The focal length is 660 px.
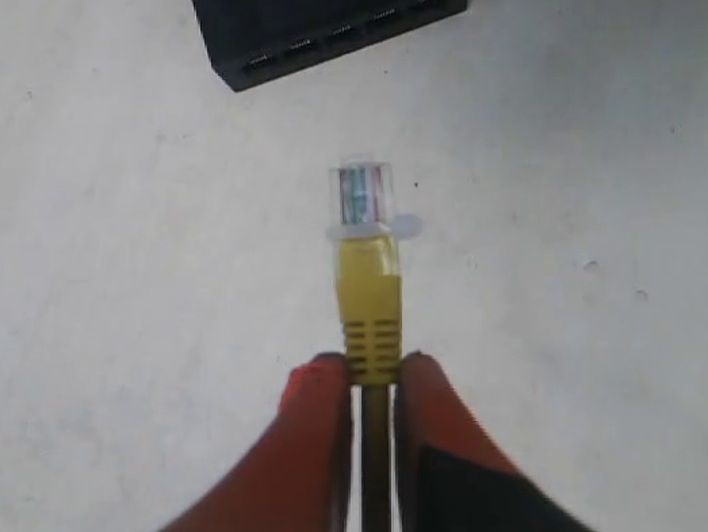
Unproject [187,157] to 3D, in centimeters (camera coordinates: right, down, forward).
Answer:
(-5.5, -3.6, 21.9)

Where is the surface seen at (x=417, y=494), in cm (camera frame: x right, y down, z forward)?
(0.8, 2.8, 8.4)

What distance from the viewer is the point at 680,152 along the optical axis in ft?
0.648

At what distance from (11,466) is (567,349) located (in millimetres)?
173

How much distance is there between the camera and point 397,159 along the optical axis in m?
0.209

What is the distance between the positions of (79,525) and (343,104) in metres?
0.152

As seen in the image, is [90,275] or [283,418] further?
[90,275]

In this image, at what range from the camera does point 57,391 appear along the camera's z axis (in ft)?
0.704

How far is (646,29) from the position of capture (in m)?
0.203

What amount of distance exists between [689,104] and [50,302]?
20.9cm

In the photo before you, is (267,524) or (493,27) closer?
(267,524)

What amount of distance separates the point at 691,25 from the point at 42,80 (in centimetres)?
21.3

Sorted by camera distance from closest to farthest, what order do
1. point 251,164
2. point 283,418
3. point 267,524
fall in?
point 267,524 → point 283,418 → point 251,164

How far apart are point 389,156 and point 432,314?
0.052 meters

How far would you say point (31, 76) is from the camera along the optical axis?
0.754 ft

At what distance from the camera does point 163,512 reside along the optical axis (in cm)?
20.6

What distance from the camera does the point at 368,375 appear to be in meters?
0.111

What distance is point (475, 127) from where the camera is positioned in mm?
207

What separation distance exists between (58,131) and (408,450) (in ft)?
0.603

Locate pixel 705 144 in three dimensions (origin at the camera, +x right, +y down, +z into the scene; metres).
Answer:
(0.105, -0.036, 0.197)

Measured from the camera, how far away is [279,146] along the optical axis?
0.705ft

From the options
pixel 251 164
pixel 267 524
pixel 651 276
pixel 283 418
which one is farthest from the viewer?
pixel 251 164

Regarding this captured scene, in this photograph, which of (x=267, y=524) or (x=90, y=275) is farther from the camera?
(x=90, y=275)
